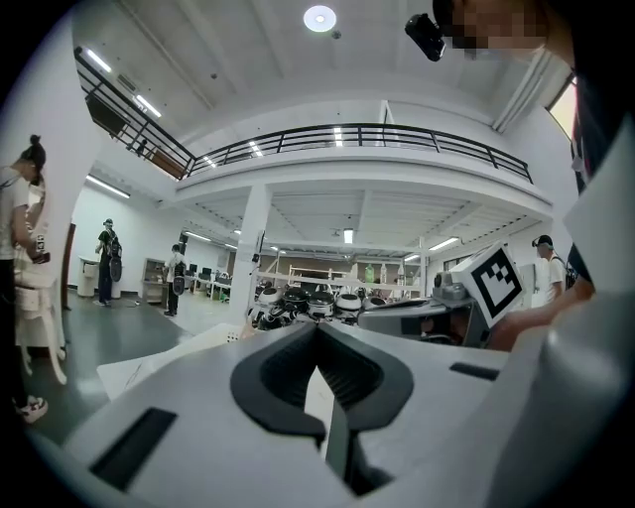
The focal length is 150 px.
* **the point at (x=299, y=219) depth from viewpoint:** 148.0 inches
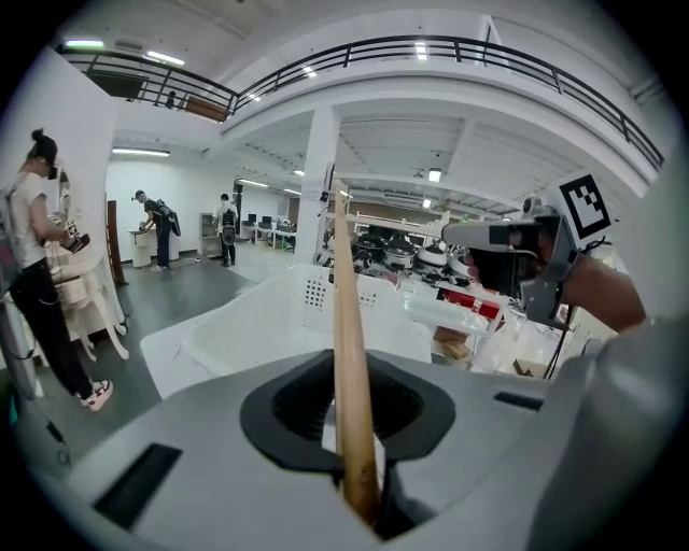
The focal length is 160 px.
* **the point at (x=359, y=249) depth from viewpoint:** 63.0 inches
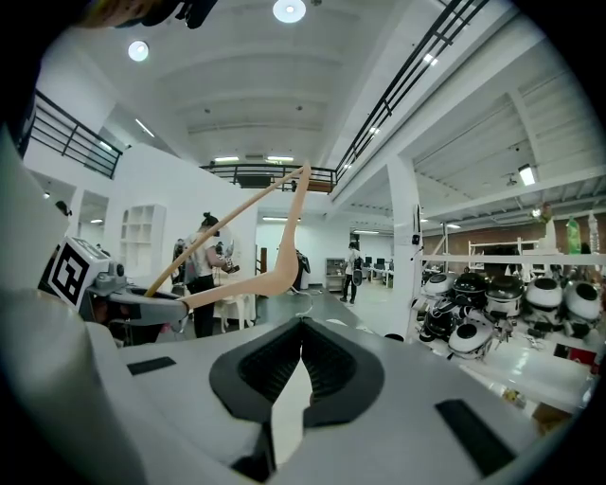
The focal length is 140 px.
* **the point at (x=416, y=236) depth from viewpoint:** 48.8 inches
